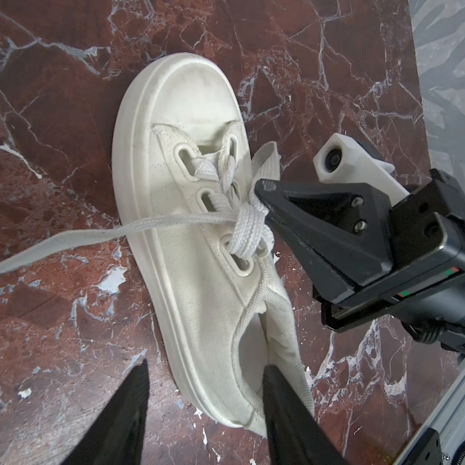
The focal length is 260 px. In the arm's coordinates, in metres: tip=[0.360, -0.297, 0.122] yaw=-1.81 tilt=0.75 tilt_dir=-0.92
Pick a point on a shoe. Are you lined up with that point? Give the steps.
Shoe: pixel (181, 167)
Going straight down, the gripper lands at: (124, 320)
Error right in the image ≈ 0.019 m
Error up in the image ≈ 0.094 m
Image right, in the arm's axes = (cos(yaw), sin(yaw)) = (cos(-1.81), sin(-1.81)) = (-0.237, -0.972)
Image up, in the arm's axes = (-sin(yaw), cos(yaw)) = (0.972, -0.237)
Move = error right × image right + error up × image up = 0.019 × (-0.237, -0.972) + 0.094 × (0.972, -0.237) = (0.087, -0.041) m
Target = tip + move = (0.360, -0.297) + (0.087, -0.041) = (0.447, -0.338) m
Length of the move = √(0.087² + (-0.041)²) = 0.096 m
Lined up (within 0.02 m)? 0.096 ≥ 0.02, so no
